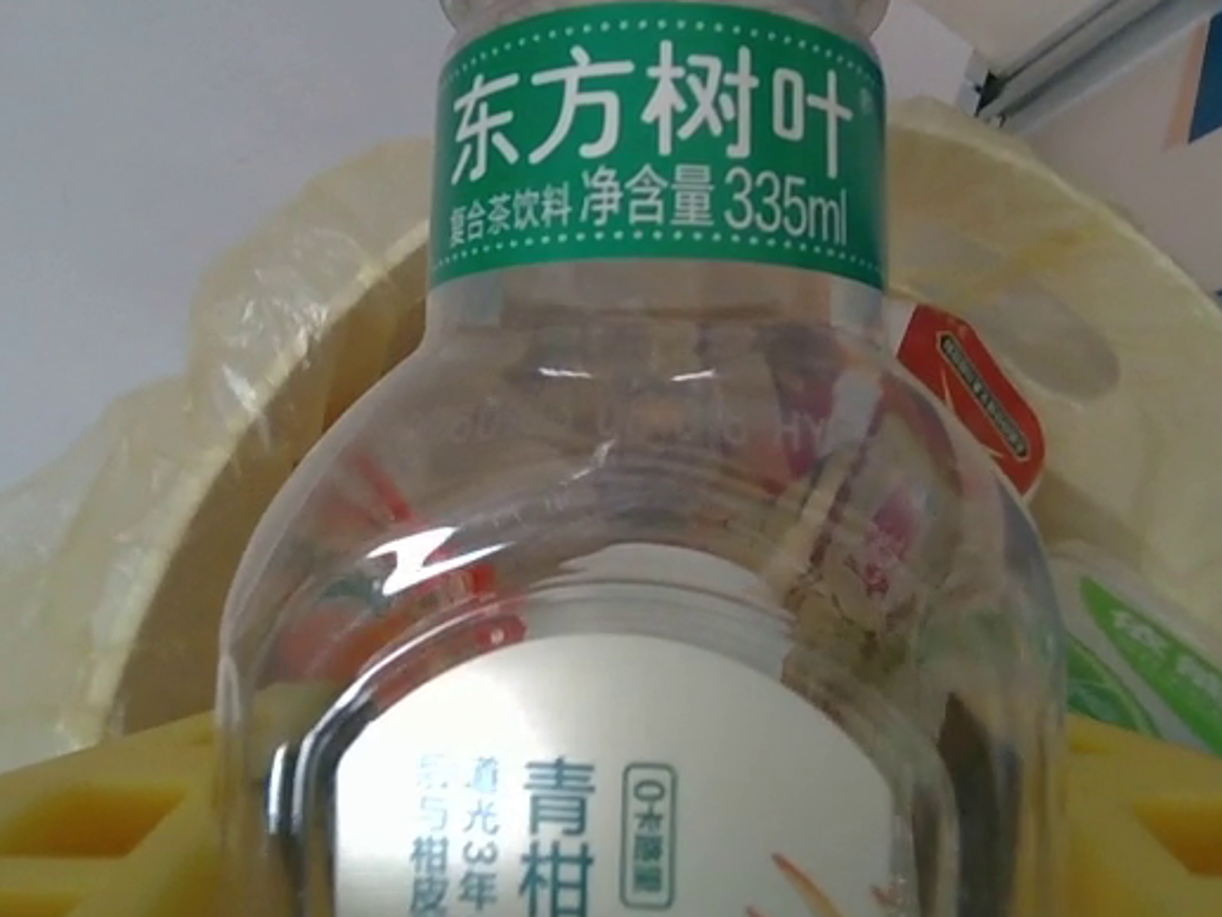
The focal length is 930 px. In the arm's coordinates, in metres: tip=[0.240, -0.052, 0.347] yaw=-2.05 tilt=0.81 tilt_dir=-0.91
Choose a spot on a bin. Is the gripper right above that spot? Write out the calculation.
Bin: at (1211, 426)
Going straight down, the gripper lands at: (323, 658)
Error right in the picture ≈ 0.171 m
Error up in the picture ≈ 0.059 m
Picture right, in the arm's axes = (cos(yaw), sin(yaw)) = (cos(-2.05), sin(-2.05)) = (-0.461, -0.887)
Picture up, in the arm's axes = (-sin(yaw), cos(yaw)) = (0.887, -0.461)
Move = error right × picture right + error up × picture up = 0.171 × (-0.461, -0.887) + 0.059 × (0.887, -0.461) = (-0.026, -0.179) m
Goal = tip + move = (0.240, -0.052) + (-0.026, -0.179) = (0.214, -0.231) m
Distance to move = √((-0.026)² + (-0.179)²) = 0.181 m
Lined up (within 0.02 m)? 0.181 ≥ 0.02, so no
